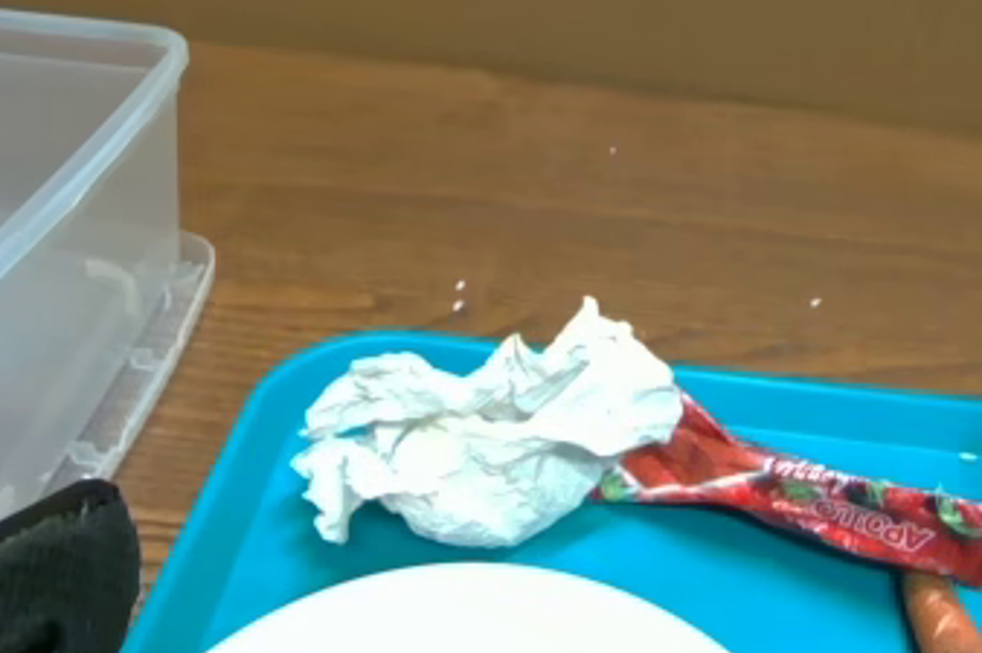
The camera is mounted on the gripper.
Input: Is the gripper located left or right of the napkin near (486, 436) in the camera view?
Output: right
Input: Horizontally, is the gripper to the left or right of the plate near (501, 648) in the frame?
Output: right
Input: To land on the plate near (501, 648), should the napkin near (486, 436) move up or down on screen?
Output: down
